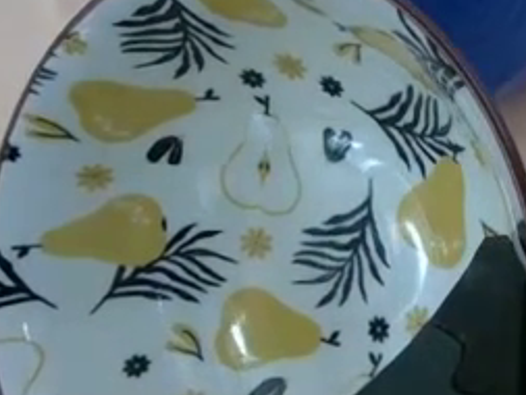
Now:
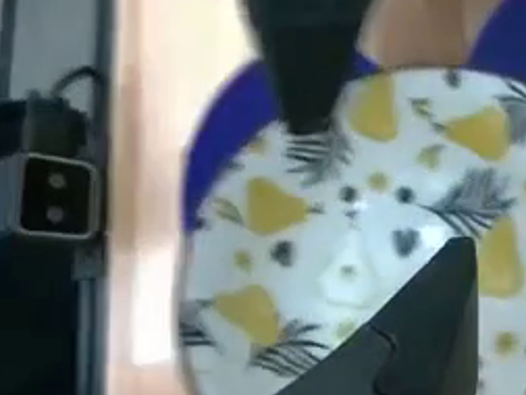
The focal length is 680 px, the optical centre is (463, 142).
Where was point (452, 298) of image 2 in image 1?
on the gripper
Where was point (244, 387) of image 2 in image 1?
[70, 310]
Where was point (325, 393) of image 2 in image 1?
on the gripper
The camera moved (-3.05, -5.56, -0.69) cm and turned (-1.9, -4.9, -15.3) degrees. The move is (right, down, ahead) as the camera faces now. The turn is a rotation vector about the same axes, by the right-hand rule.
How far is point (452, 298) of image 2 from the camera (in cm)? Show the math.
Match in image 1: it moves with the camera, so can't triangulate
Depth ≈ 8.3 cm
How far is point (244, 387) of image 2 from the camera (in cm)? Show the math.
Match in image 1: (70, 310)
Lens distortion: small
With the camera's turn undone = (70, 310) rotated by (1.9, 4.9, 15.3) degrees = (120, 183)
Disparity in y = 183 − 387 = -204 px
Pixels from centre = 183 − 142 = 41 px
Depth = (focal length × move down − pixels from centre × move ahead) ÷ disparity = (680 × (-5.56) − 41 × (-0.69)) ÷ (-204) = (-3780.8 − (-28.29)) ÷ (-204) = -3752.51 ÷ (-204) = 18.4 cm
